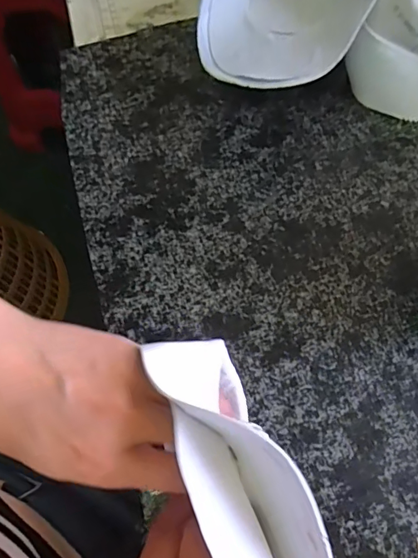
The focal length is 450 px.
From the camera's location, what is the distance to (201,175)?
374 millimetres

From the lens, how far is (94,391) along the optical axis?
0.211 meters

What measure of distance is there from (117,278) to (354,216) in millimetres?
188

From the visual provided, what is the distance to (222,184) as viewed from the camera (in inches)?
14.51

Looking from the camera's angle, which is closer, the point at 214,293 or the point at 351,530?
the point at 351,530

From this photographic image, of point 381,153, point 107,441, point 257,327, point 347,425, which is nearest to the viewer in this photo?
point 107,441

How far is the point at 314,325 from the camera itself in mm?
310

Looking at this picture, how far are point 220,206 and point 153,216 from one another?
0.052 meters

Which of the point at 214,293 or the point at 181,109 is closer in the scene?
the point at 214,293

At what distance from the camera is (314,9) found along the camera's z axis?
1.239 feet

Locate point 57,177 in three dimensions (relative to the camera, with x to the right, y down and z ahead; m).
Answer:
(-0.440, -0.292, 1.405)

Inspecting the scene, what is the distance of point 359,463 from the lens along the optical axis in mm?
268

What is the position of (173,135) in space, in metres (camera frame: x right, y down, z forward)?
(-0.028, -0.118, 0.394)

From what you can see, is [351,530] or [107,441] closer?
[107,441]

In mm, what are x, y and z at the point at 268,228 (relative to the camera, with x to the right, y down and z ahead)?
(47, -38, 348)

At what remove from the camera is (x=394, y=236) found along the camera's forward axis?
0.335m

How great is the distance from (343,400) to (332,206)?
0.152 metres

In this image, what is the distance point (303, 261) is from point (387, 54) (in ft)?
0.566

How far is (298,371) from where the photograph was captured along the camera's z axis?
0.976 feet

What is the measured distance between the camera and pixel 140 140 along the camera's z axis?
1.292ft

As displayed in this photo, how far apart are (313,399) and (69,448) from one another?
0.158 m

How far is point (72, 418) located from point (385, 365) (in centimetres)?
20.4

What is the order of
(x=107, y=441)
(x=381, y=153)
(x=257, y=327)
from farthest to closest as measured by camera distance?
(x=381, y=153)
(x=257, y=327)
(x=107, y=441)
